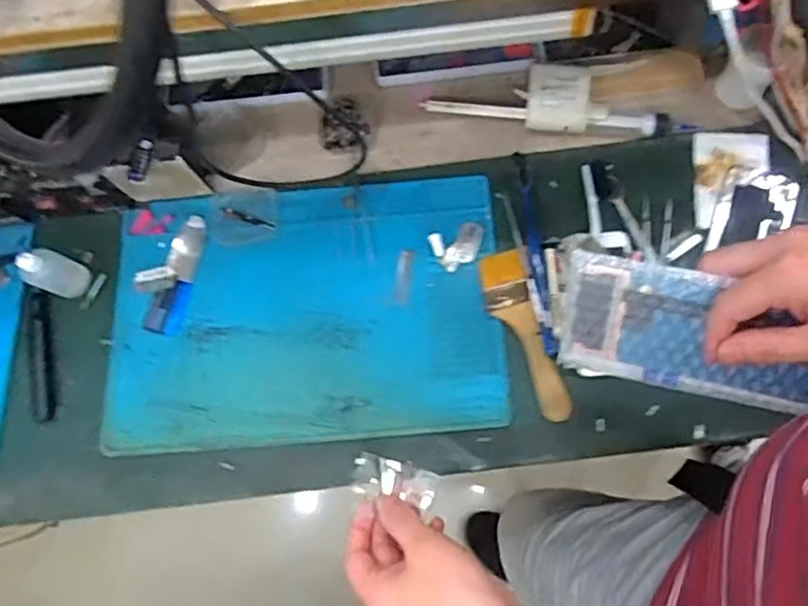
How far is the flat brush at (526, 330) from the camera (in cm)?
64.2
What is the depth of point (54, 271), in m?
0.631
